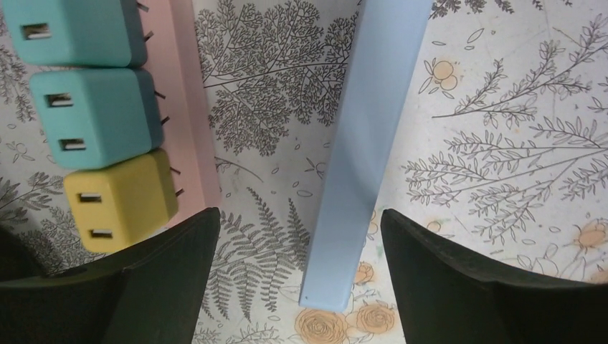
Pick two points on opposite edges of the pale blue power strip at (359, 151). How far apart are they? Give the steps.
Real span ≈ 2.5 cm
Endpoints: (333, 144), (387, 159)
Span in pixels = √((387 - 333)² + (159 - 144)²) = 56 px
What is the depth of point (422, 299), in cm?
10.0
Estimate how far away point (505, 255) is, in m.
0.192
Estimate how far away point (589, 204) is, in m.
0.175
